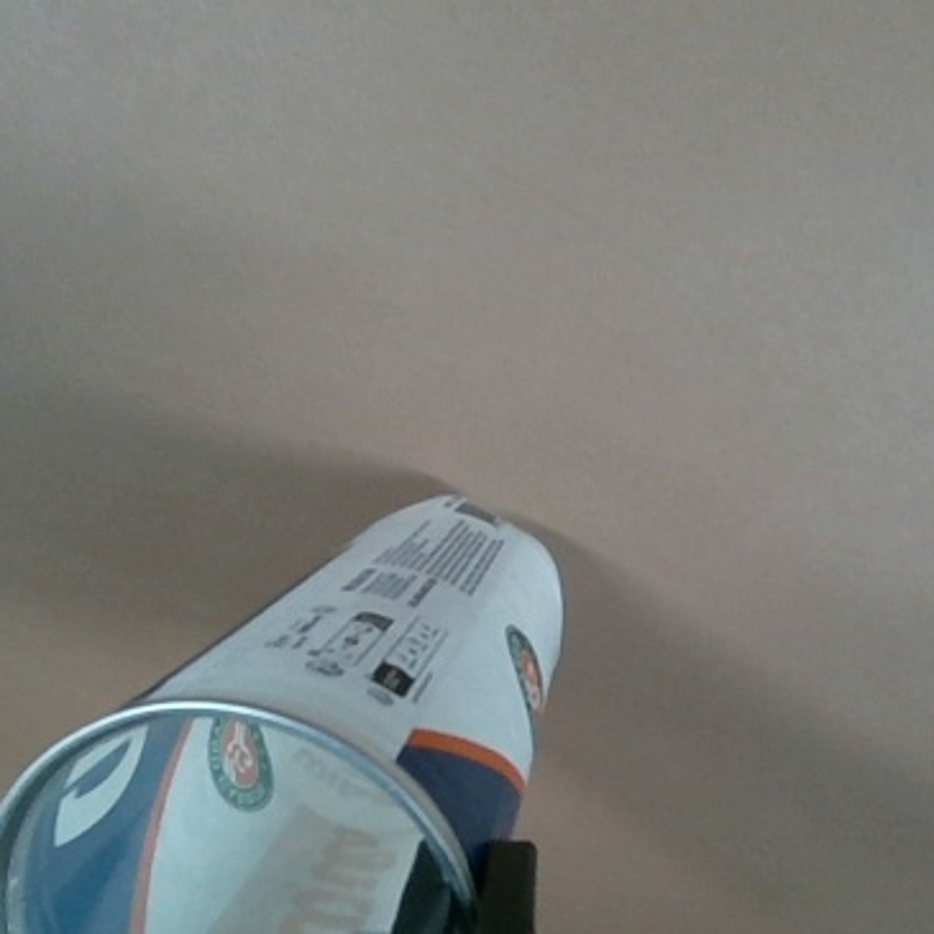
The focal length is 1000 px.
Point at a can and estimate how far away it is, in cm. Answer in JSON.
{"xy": [316, 781], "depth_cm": 21.0}
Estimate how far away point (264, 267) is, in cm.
33.3
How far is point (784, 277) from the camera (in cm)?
32.8
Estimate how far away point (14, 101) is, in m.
0.322
